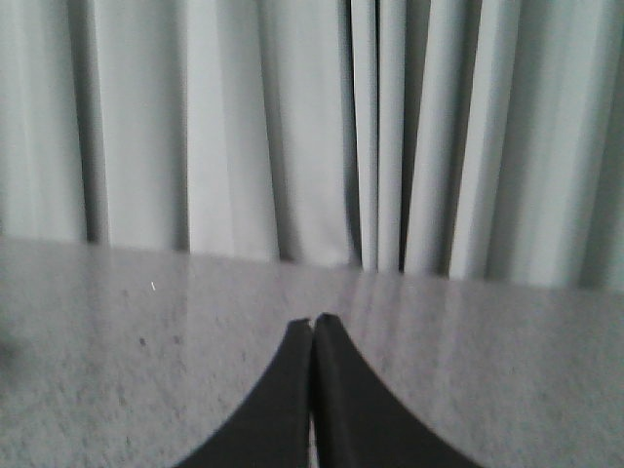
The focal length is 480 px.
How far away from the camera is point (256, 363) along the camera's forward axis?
1.257 ft

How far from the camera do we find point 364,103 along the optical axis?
2.029ft

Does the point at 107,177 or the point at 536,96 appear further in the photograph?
the point at 107,177

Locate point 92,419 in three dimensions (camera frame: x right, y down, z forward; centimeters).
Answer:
(-14.1, 12.4, 30.4)

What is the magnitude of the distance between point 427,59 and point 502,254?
27.5 cm

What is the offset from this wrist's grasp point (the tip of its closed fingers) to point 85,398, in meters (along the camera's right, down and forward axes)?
(-0.157, 0.086, 0.209)

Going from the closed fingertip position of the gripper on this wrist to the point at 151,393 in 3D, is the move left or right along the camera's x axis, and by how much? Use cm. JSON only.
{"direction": "left", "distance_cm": 11.5}

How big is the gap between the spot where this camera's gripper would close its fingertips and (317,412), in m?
0.029

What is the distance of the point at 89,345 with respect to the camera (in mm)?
398

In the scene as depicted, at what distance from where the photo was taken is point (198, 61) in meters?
0.623

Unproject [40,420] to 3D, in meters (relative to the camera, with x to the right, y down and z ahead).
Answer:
(-0.172, 0.123, 0.301)

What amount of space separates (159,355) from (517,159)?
1.596 ft

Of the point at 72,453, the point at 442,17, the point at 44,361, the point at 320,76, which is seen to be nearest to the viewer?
the point at 72,453

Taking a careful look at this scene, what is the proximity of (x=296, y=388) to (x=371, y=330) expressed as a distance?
39.2 centimetres

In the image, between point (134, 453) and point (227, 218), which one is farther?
point (227, 218)

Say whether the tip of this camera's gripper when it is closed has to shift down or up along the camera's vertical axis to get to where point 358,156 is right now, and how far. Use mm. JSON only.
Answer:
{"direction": "up", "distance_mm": 122}

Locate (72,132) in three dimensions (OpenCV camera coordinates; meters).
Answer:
(-0.341, -0.129, 0.676)

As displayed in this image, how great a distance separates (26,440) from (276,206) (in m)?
0.437

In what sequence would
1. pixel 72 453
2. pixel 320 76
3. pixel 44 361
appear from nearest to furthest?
pixel 72 453, pixel 44 361, pixel 320 76

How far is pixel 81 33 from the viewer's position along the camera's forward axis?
66.5 cm

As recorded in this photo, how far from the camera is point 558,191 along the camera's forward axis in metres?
0.603

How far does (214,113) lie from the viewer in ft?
2.055

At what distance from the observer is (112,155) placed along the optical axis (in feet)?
2.154

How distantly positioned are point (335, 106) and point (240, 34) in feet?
0.495

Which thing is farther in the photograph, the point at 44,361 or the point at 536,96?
the point at 536,96

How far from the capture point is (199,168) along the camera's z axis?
656 mm

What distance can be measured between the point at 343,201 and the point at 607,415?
1.320 ft
